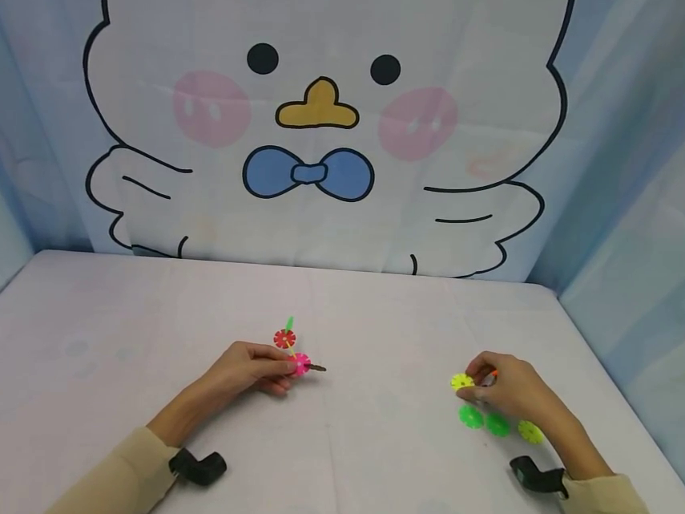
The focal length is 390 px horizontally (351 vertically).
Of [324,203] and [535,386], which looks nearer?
[535,386]

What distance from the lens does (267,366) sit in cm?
51.4

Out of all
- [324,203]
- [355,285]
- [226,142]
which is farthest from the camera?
[355,285]

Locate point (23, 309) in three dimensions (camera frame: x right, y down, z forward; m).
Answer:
(-0.490, 0.089, 0.544)

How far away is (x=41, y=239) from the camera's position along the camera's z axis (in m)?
0.675

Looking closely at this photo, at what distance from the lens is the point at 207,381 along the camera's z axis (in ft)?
1.503

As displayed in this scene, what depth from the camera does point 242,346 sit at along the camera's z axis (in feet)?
1.739

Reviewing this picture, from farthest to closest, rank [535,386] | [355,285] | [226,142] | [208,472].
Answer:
[355,285] → [226,142] → [535,386] → [208,472]

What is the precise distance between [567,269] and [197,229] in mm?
692

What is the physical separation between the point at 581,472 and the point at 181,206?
26.64 inches

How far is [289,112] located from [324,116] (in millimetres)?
55

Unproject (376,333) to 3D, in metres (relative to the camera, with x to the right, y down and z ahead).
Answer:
(0.054, 0.141, 0.662)

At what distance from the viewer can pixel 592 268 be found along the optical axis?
70.3 centimetres

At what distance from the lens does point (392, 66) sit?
525 millimetres

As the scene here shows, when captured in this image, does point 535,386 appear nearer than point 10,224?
Yes

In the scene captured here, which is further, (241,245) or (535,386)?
(241,245)

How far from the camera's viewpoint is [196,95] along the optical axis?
1.684ft

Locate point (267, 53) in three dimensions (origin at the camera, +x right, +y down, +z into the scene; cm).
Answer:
(-9.9, -29.5, 49.8)

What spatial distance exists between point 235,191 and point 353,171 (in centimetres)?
20.4

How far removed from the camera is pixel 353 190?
66.3 centimetres

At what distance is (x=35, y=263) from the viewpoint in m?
0.625

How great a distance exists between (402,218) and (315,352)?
301 mm

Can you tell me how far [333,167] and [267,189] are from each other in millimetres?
119
